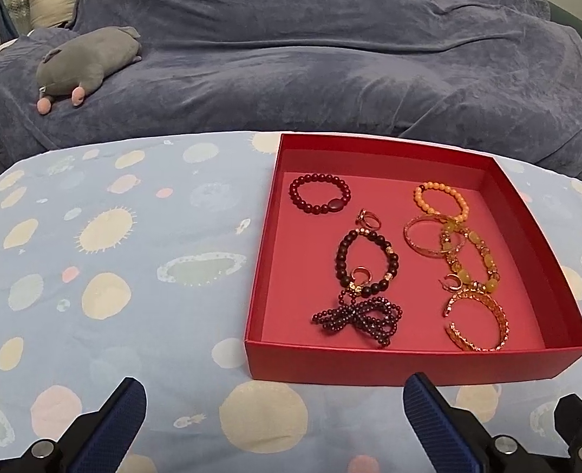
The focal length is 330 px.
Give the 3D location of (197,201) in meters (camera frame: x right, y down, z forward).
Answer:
(-0.094, -0.037, 0.329)

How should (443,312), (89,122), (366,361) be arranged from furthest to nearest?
1. (89,122)
2. (443,312)
3. (366,361)

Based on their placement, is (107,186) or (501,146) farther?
(501,146)

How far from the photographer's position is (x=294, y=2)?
972mm

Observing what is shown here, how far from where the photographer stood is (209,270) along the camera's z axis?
261 mm

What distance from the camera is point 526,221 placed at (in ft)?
0.840

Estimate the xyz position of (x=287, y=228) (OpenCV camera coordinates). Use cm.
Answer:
(-0.3, -0.7, 29.6)

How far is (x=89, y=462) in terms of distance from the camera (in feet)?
0.195

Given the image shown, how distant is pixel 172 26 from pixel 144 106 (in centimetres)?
54.9

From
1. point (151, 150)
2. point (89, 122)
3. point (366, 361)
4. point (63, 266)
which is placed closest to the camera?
point (366, 361)

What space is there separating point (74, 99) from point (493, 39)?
4.660 feet

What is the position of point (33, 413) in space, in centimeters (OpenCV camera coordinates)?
(-18.6, 12.1, 16.1)

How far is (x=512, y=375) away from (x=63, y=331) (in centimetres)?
34.0

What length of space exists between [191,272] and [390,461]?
20.2 cm

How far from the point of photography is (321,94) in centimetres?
77.9

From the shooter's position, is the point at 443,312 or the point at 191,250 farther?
the point at 191,250

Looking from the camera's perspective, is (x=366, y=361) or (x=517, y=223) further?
(x=517, y=223)

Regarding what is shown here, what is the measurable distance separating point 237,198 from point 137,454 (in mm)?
247

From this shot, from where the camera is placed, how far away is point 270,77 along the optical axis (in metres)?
0.791

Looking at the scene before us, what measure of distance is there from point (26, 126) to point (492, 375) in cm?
120.4

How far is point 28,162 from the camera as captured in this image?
0.446 m

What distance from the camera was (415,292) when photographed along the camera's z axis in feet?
0.807

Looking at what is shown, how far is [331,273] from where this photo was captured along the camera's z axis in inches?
10.21
